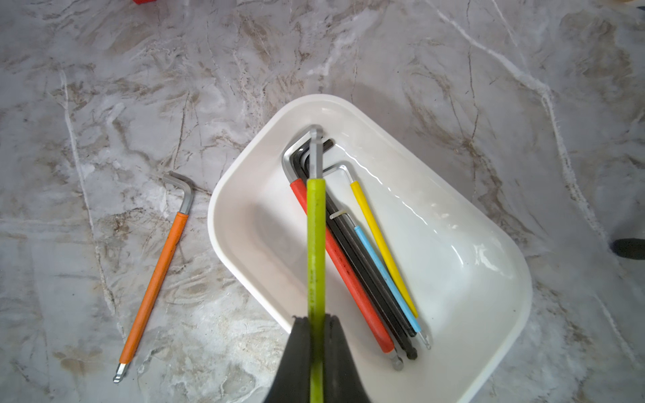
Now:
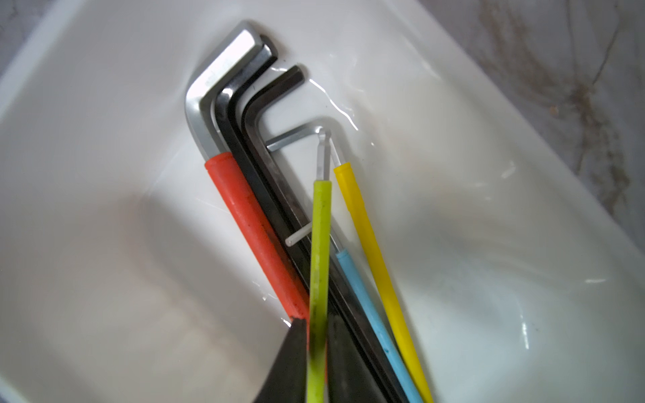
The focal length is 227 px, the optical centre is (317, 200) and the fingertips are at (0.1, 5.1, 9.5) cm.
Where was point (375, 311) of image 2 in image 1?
[377, 256]
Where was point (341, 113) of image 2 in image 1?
[352, 158]
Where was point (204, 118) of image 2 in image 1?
[290, 163]
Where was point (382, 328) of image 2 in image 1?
[381, 265]
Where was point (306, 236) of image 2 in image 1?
[337, 216]
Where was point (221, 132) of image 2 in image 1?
[297, 169]
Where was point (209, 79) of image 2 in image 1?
[295, 147]
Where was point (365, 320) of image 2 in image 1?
[371, 261]
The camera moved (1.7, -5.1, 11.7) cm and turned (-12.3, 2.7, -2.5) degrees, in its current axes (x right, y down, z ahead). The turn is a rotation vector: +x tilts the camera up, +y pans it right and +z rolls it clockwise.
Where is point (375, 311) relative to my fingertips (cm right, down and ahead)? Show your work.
Same point in image 1: (377, 256)
Lens distortion: small
Without the rotation = (377, 256) rotated by (12.3, -2.7, 2.5) degrees = (363, 208)
Shift in y = 208 - 311 = -103 px
Pixels from centre = 208 - 200 = 8 px
Depth = (focal length · move down - pixels from centre · move ahead) / shift = (227 · (-5.1) - 8 · 11.7) / (-103) = (-1157.7 - 93.6) / (-103) = -1251.3 / (-103) = 12.1 cm
Right of the camera ≈ 3.1 cm
Down from the camera ≈ 5.6 cm
From the fingertips = (right, down, depth) - fingertips = (3.1, 5.6, 12.1) - (0.1, 5.1, 9.5) = (3.0, 0.5, 2.6) cm
Would closing now pinch that exact spot? no
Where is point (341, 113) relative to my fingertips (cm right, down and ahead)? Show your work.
Same point in image 1: (352, 158)
Lens distortion: small
Without the rotation = (352, 158) rotated by (12.3, -2.7, 2.5) degrees = (346, 107)
Shift in y = 107 - 113 = -6 px, too small to triangulate
Depth ≈ 11.7 cm
Right of the camera ≈ 1.2 cm
Down from the camera ≈ -4.2 cm
From the fingertips = (right, down, depth) - fingertips = (1.2, -4.2, 11.7) - (0.1, 5.1, 9.5) = (1.1, -9.3, 2.2) cm
Would closing now pinch that exact spot? no
